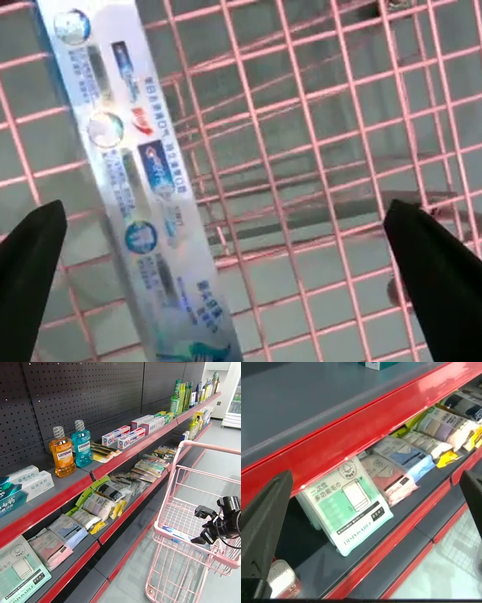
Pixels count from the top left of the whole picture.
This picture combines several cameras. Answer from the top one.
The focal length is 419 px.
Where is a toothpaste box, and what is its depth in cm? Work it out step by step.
Pixel: (149, 203)
Opposite edges: (101, 197), (186, 171)
Size in the image = √((186 - 101)² + (197 - 171)²) = 89 px
Actual size ≈ 3.2 cm
Depth = focal length × actual size / size in the image = 419 × 3.2 / 89 = 15.1 cm
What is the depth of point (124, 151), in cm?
14.9
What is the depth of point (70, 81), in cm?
14.3
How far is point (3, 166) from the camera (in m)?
0.786
